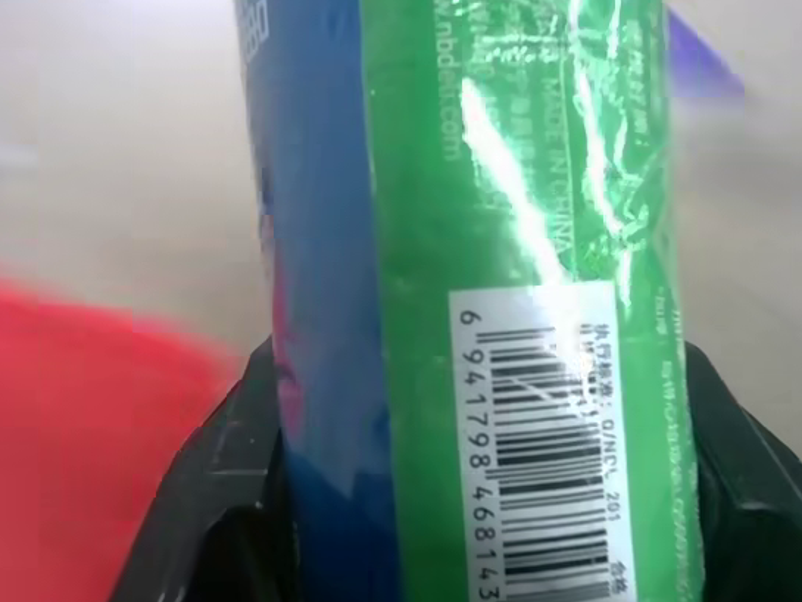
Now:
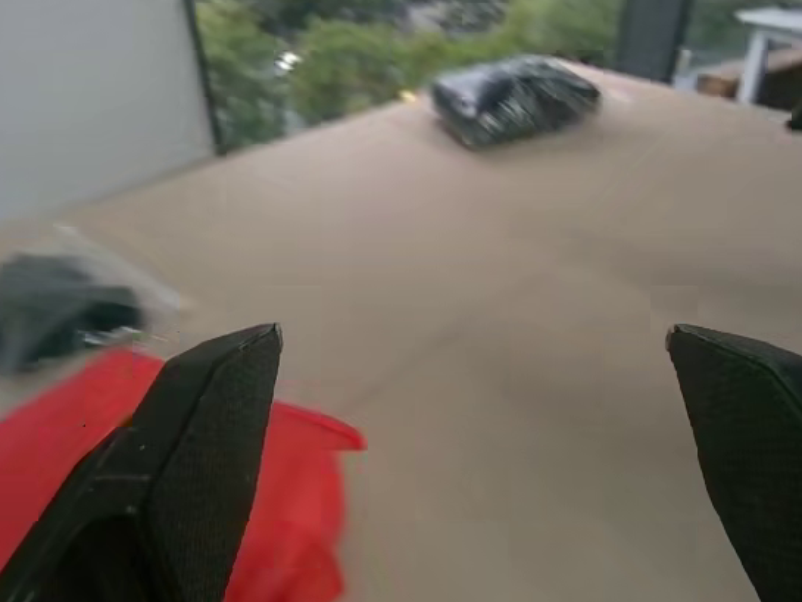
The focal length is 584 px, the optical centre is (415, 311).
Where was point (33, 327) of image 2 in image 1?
out of view
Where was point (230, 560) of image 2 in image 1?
on the gripper
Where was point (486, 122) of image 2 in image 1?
out of view
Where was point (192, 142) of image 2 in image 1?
out of view
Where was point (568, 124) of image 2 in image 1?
out of view
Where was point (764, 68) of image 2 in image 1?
out of view
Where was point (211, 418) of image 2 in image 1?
on the gripper
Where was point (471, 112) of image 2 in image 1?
out of view
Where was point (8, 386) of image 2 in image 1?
out of view
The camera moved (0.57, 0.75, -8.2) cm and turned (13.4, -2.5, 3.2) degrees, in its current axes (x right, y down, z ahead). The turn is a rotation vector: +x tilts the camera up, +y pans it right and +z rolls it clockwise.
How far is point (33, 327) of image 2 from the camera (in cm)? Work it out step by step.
Match in image 1: out of view, so can't triangulate
Depth by eye ≈ 31.6 cm
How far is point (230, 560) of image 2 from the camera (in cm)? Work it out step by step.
Match in image 1: it moves with the camera, so can't triangulate
Depth by eye ≈ 7.7 cm
